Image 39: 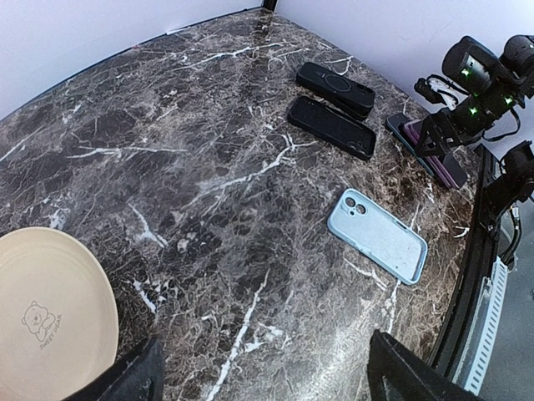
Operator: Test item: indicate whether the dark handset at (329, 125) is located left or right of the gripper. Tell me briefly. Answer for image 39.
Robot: I'd say right.
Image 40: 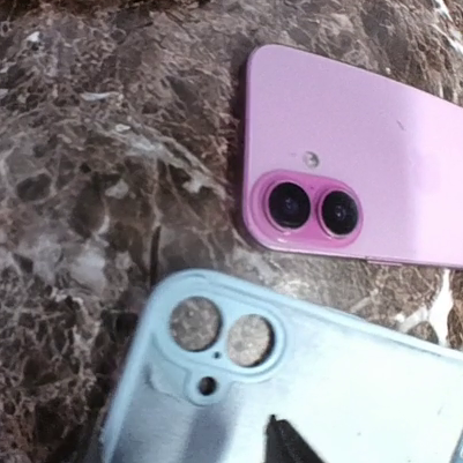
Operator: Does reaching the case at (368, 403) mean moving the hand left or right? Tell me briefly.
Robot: I'd say right.
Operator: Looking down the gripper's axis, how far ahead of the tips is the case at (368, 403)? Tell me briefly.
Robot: The case at (368, 403) is 21 millimeters ahead.
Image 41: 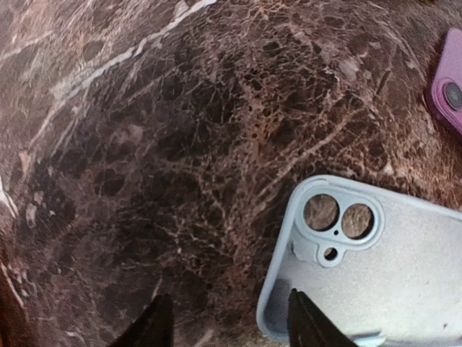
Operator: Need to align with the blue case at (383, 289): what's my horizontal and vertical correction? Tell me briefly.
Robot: Adjust 74 millimeters to the right and 1 millimeter down.
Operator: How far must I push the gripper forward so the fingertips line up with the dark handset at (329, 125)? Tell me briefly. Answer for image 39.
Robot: 400 millimeters more.
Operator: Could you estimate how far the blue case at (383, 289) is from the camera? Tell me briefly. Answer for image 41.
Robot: 93 millimeters or so.
